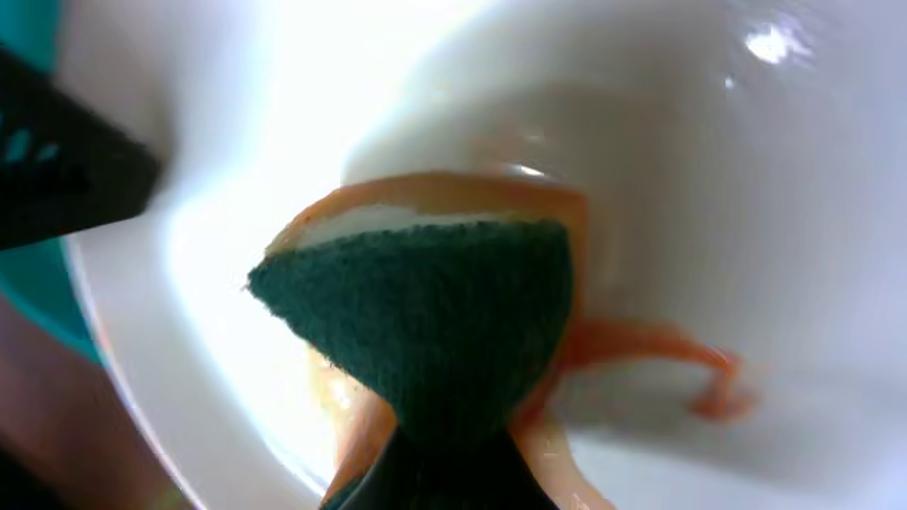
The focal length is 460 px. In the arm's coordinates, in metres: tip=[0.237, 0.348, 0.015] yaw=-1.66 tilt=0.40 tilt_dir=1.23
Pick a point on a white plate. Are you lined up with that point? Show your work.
White plate: at (713, 108)
Where the gripper would land: (462, 399)
Gap right in the picture ≈ 0.040 m
Gap up in the picture ≈ 0.062 m
Picture right, in the arm's axes = (cos(yaw), sin(yaw)) = (cos(-1.66), sin(-1.66)) = (-0.089, -0.996)
Picture up, in the arm's axes = (-sin(yaw), cos(yaw)) = (0.996, -0.089)
Move = gap right * picture right + gap up * picture up = 0.040 * (-0.089, -0.996) + 0.062 * (0.996, -0.089) = (0.058, -0.045) m
Target = tip + move = (0.237, 0.348) + (0.058, -0.045) = (0.295, 0.303) m
Distance to move = sqrt(0.058^2 + (-0.045)^2) = 0.073 m
Lined up (within 0.02 m)? 0.073 >= 0.02, so no
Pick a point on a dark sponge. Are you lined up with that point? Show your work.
Dark sponge: at (430, 305)
Where the gripper would land: (462, 399)
Gap right in the picture ≈ 0.003 m
Gap up in the picture ≈ 0.033 m
Picture right, in the arm's axes = (cos(yaw), sin(yaw)) = (cos(-1.66), sin(-1.66)) = (-0.089, -0.996)
Picture up, in the arm's axes = (-sin(yaw), cos(yaw)) = (0.996, -0.089)
Move = gap right * picture right + gap up * picture up = 0.003 * (-0.089, -0.996) + 0.033 * (0.996, -0.089) = (0.033, -0.006) m
Target = tip + move = (0.237, 0.348) + (0.033, -0.006) = (0.270, 0.342) m
Distance to move = sqrt(0.033^2 + (-0.006)^2) = 0.034 m
Lined up (within 0.02 m)? 0.034 >= 0.02, so no
